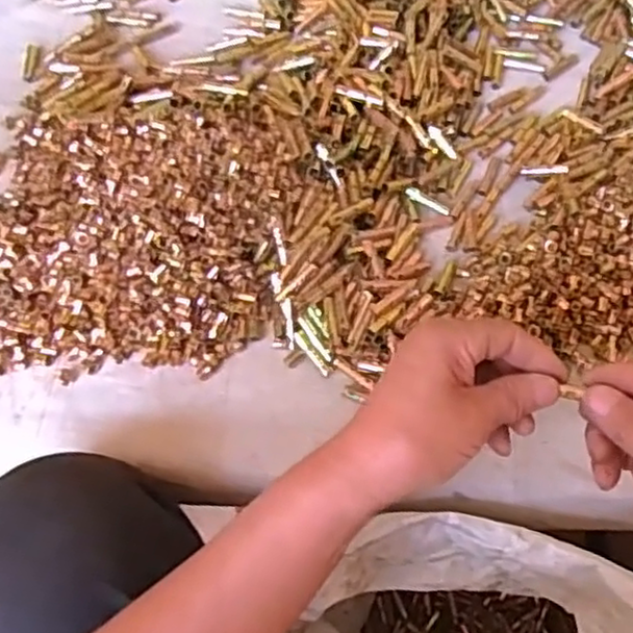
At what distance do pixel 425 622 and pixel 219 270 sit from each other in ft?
1.49

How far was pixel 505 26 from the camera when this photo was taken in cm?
67.1

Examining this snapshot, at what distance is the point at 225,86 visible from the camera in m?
0.68

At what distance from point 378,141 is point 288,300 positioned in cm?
16.4

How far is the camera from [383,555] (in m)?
0.49

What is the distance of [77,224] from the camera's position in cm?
61.6

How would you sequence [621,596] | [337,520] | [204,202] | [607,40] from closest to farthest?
[337,520]
[621,596]
[204,202]
[607,40]

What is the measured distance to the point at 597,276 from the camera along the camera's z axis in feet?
1.68

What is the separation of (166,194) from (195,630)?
0.33 m

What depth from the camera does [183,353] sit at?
0.56 meters

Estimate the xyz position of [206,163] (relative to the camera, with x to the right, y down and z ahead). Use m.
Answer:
(-0.077, -0.116, 0.582)

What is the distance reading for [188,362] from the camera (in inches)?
21.83

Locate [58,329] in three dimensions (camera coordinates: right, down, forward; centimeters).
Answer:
(-18.1, 1.1, 58.0)

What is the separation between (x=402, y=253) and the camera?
1.860 feet

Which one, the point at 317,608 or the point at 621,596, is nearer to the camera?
the point at 621,596

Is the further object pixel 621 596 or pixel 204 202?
pixel 204 202

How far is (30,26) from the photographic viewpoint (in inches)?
29.70

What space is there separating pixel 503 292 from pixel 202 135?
0.886 ft

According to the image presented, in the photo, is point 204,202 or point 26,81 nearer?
point 204,202

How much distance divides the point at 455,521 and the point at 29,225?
410 millimetres

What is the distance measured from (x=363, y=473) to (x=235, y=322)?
0.758 ft

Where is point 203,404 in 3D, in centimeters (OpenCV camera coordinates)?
(-7.6, 6.5, 54.5)

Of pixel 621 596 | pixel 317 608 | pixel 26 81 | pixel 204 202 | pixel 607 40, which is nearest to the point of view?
pixel 621 596
